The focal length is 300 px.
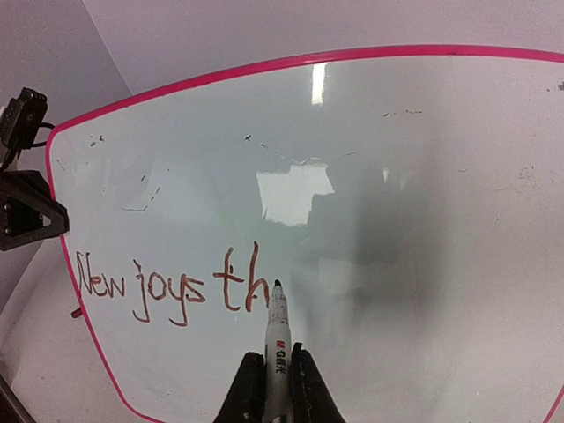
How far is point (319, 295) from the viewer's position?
16.8 centimetres

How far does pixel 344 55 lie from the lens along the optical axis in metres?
0.14

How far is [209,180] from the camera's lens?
170mm

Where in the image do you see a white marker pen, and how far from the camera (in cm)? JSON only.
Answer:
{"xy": [275, 338], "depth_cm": 9.7}

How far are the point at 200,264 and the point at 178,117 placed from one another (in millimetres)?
91

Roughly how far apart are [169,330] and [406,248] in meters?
0.17

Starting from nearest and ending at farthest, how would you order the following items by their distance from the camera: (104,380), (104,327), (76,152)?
(76,152) < (104,327) < (104,380)

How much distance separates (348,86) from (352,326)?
0.13m

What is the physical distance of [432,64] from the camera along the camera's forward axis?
12.4 centimetres

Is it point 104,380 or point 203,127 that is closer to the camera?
point 203,127

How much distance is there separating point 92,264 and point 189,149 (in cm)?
13.6

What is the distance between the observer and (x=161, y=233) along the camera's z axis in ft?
0.62

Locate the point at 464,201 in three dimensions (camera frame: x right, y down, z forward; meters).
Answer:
(0.097, -0.006, 0.135)

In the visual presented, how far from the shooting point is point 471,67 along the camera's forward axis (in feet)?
0.39

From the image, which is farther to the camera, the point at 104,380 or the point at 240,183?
the point at 104,380

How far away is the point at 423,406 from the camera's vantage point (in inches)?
6.61

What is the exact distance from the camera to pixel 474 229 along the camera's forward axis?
0.14 metres

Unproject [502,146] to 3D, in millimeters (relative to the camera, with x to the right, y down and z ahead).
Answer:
(116, -34, 123)
